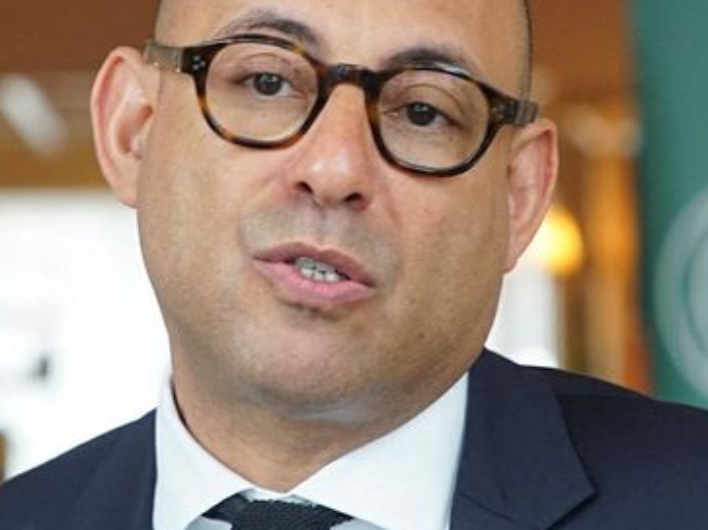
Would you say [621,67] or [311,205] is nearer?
[311,205]

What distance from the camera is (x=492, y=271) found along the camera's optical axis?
1575 mm

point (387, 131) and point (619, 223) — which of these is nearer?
point (387, 131)

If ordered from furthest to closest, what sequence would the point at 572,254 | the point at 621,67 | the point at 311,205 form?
1. the point at 572,254
2. the point at 621,67
3. the point at 311,205

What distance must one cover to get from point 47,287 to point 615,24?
355 inches

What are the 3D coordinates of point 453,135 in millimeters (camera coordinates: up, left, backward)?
(91, -70, -1546)

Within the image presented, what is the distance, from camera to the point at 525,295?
17332 mm

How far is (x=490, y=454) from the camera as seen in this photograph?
5.40ft

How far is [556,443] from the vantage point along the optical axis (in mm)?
1658

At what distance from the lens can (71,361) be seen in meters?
19.8

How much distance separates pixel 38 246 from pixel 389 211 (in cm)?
1863

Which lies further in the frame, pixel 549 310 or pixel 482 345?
pixel 549 310

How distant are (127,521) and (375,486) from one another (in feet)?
0.72

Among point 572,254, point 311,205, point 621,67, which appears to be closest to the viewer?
point 311,205

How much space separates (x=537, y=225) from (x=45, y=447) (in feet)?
53.1

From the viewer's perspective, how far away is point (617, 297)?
49.7 ft

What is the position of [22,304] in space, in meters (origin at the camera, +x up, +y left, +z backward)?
(-0.37, 3.09, -20.44)

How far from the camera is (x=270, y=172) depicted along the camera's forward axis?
4.95ft

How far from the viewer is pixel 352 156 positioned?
4.88ft

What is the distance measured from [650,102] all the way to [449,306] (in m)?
1.37

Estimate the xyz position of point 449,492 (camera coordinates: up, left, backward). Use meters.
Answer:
(-0.17, -0.07, -1.65)

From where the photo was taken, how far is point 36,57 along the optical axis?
1168cm

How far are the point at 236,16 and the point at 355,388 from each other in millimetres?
282
